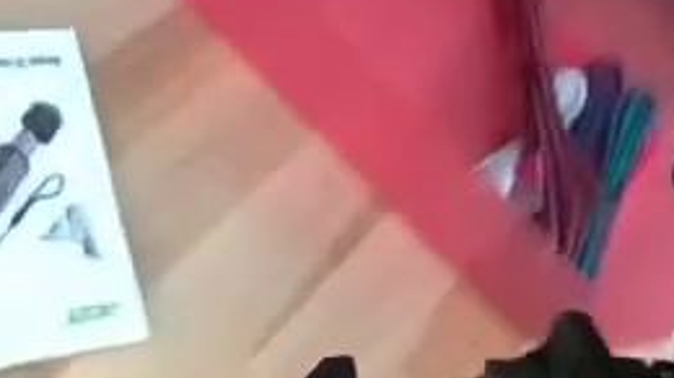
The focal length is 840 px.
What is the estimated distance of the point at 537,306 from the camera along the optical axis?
36.3 cm

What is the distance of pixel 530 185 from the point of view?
401mm

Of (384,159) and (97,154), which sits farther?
(384,159)

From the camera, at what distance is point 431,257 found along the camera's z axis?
1.226ft

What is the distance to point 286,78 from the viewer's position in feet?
1.176

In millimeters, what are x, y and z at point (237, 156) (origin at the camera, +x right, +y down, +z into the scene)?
(-40, -13, 345)

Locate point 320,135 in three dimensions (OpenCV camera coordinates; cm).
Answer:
(-0.7, -2.2, 36.7)

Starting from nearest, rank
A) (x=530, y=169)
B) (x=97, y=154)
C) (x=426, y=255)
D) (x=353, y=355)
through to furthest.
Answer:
(x=97, y=154) → (x=353, y=355) → (x=426, y=255) → (x=530, y=169)

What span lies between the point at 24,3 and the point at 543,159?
0.236 metres

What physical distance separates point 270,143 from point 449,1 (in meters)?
0.130

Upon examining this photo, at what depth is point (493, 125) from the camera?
0.410 meters

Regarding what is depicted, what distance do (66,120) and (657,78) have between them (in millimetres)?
305

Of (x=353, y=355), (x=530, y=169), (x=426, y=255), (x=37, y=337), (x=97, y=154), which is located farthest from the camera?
(x=530, y=169)

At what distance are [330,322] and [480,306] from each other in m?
0.077

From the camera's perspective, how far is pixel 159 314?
1.011 ft

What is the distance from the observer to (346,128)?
35.9 cm

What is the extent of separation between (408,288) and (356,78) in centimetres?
9.1

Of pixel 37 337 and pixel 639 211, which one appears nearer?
pixel 37 337

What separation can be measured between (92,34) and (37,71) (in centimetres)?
3.0

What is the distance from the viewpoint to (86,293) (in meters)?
0.293

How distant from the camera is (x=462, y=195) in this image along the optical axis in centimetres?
34.9

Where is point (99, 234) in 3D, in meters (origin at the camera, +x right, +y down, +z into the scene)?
(-0.084, 0.016, 0.301)
